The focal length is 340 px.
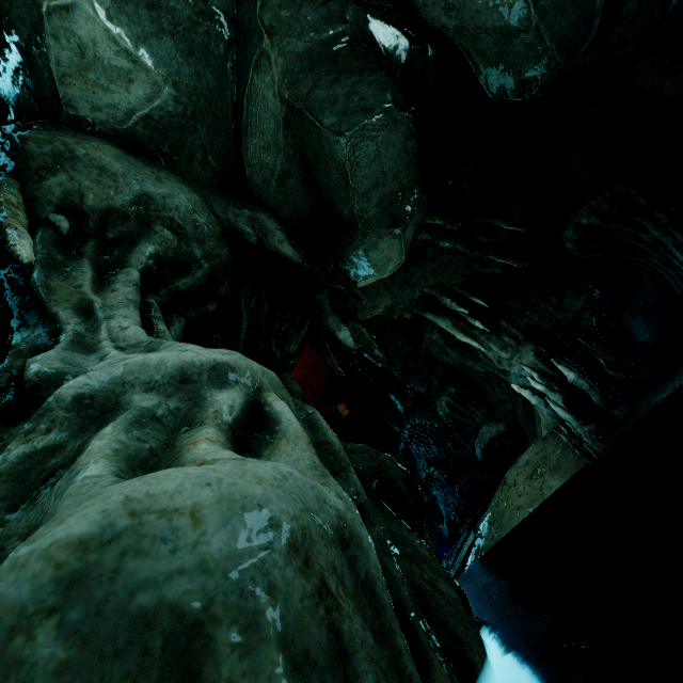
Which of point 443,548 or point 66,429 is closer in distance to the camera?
point 66,429

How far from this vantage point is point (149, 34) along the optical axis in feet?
10.5

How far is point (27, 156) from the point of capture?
9.30ft

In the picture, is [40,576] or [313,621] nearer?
[40,576]

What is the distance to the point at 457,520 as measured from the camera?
1314cm

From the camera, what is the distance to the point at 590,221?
635 centimetres

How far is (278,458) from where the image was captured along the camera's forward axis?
4.92 ft

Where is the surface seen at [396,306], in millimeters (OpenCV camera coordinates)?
(1456, -919, 9047)

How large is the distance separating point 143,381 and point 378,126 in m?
4.42

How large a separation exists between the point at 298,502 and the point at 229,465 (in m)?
0.24

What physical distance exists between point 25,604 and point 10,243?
2.32m

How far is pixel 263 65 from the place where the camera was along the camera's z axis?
3912 millimetres

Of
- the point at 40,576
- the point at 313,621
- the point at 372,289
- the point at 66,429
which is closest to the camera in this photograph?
the point at 40,576

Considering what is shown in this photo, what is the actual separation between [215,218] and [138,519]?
363 centimetres

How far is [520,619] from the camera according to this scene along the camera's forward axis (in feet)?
17.0

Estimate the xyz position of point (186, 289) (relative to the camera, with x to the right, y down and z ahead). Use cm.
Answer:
(-164, -55, 360)

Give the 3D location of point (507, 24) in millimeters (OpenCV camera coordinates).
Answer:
(1708, -3268, 3516)

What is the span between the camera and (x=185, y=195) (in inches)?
138

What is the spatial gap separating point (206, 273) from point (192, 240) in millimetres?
359

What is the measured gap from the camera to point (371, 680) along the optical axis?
0.88 m

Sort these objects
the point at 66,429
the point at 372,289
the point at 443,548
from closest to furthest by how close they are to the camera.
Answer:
the point at 66,429, the point at 372,289, the point at 443,548

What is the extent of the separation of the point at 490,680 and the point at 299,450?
148cm

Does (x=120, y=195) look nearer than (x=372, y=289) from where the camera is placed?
Yes
